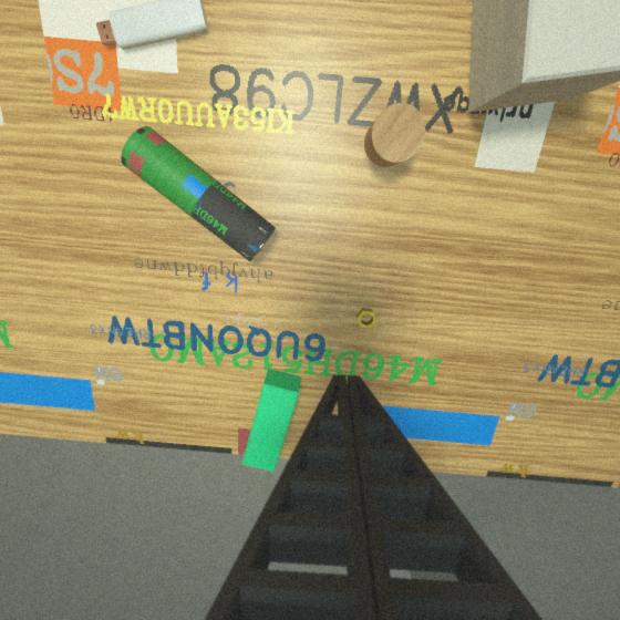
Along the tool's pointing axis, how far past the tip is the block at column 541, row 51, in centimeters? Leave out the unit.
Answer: 3.5
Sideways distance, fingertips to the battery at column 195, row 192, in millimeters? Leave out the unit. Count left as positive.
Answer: +64
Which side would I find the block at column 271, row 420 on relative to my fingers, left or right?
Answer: left
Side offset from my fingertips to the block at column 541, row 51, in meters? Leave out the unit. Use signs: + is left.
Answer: -0.060
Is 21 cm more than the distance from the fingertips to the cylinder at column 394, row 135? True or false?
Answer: True
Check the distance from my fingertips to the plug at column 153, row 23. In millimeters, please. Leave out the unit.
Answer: 165
